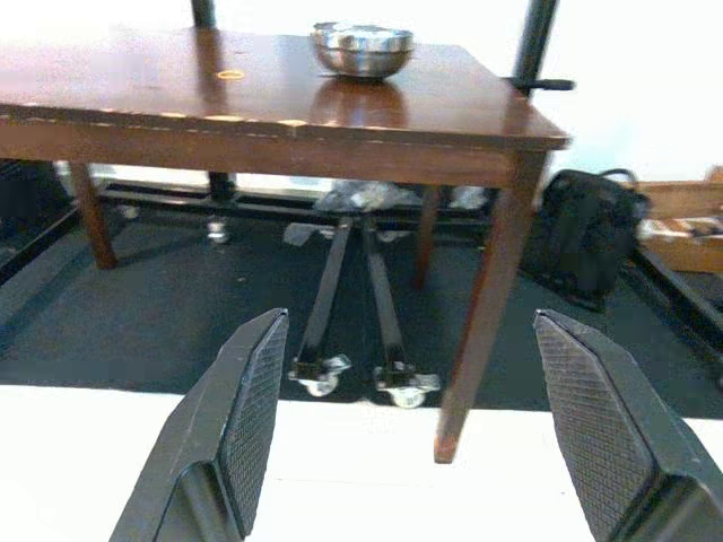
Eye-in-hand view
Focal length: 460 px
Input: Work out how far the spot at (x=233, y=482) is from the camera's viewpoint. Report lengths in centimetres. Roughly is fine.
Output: 7
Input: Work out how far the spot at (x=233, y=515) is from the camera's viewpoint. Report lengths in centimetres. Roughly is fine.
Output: 7
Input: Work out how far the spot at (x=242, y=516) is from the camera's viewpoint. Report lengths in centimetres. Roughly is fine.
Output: 8
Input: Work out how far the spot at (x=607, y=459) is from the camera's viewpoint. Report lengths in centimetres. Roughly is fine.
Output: 8
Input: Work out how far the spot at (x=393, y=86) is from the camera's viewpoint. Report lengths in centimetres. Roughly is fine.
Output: 65
